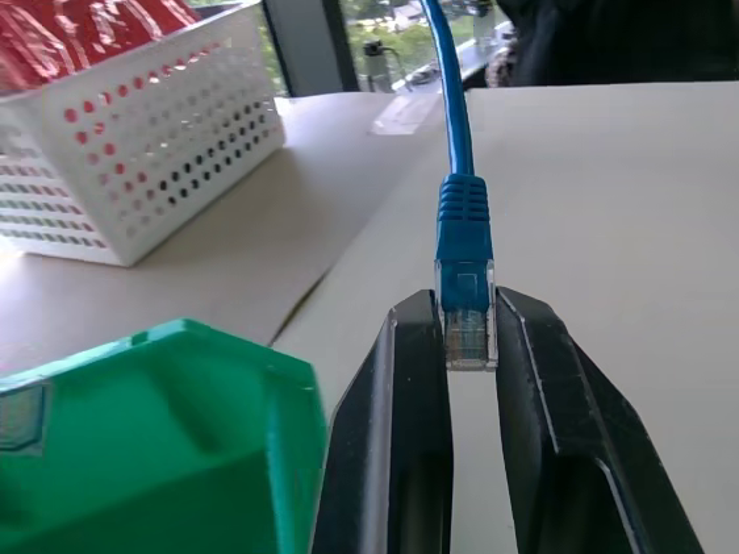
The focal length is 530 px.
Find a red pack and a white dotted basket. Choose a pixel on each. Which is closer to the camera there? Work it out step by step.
Red pack: at (71, 16), depth ≈ 40.7 cm
White dotted basket: at (119, 150), depth ≈ 36.7 cm
Depths: 36.7 < 40.7
Closer: white dotted basket
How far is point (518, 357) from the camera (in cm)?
7.5
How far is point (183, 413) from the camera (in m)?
0.203
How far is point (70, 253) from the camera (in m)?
0.419
